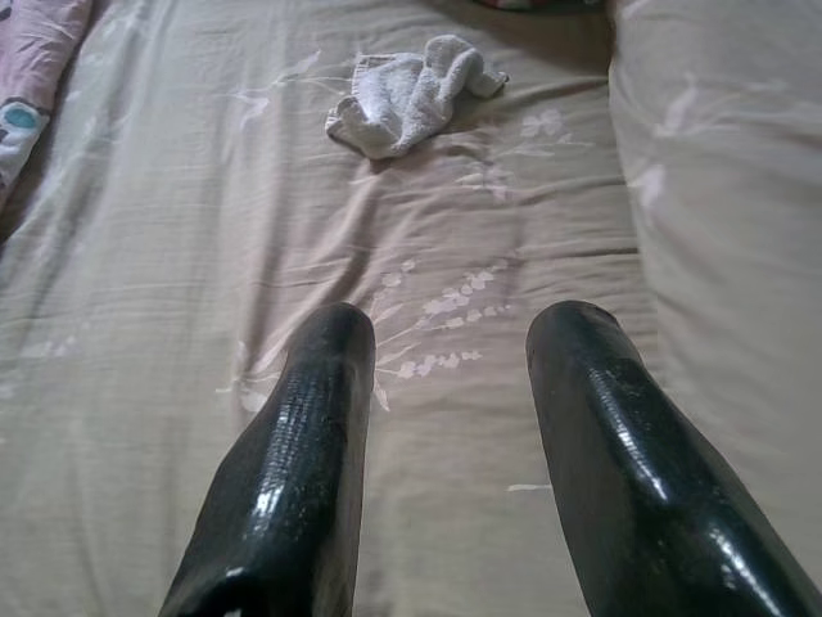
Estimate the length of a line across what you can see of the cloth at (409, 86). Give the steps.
Real span ≈ 18.3 cm
Opposite edges: (332, 138), (471, 45)
Span in pixels = sqrt((471 - 332)^2 + (138 - 45)^2) = 167 px
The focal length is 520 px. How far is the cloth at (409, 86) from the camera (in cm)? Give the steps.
Depth = focal length * real span / span in pixels = 520 * 18.3 / 167 = 57.0 cm
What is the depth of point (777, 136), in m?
0.34
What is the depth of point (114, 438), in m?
0.41
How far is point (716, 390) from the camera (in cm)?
27.5
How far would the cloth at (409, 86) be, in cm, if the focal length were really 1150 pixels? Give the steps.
Depth = focal length * real span / span in pixels = 1150 * 18.3 / 167 = 126.0 cm
